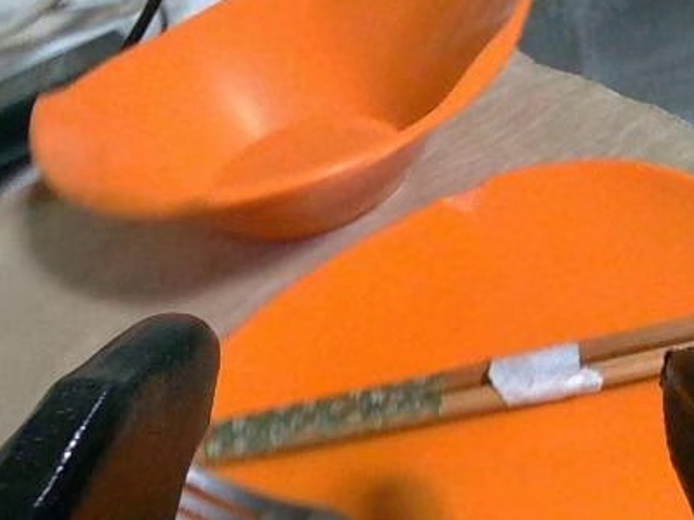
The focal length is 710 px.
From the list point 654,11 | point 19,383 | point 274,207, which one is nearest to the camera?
point 274,207

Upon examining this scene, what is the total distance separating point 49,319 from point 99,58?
0.616 feet

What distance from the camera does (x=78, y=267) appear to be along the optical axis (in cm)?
30.4

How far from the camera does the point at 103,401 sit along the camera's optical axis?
2.82 inches

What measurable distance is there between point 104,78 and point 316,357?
0.177 metres

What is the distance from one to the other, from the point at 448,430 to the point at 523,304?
0.158ft

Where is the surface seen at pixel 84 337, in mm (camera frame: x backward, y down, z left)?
(-269, 30, 100)

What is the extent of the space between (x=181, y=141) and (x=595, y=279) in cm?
19.8

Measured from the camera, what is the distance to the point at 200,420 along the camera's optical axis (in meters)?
0.097

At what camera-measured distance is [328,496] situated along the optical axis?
0.591ft

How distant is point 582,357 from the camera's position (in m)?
0.182

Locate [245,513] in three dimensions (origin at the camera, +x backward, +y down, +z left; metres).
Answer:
(-0.181, 0.067, 0.026)

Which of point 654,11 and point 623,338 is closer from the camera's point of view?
point 623,338

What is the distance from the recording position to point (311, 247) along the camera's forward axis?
26.4cm

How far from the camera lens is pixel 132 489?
7.3 cm

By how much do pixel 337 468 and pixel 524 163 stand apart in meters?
0.142

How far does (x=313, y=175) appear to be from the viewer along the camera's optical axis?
20.4 cm

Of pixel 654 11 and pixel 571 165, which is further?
pixel 654 11

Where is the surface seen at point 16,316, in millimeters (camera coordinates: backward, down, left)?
(-292, 24, 136)

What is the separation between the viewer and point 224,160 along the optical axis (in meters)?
0.330

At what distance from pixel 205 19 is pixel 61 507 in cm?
31.2

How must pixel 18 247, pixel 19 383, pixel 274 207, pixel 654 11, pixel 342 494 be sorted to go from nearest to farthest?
pixel 342 494 < pixel 274 207 < pixel 19 383 < pixel 18 247 < pixel 654 11

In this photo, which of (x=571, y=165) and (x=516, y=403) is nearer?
(x=516, y=403)
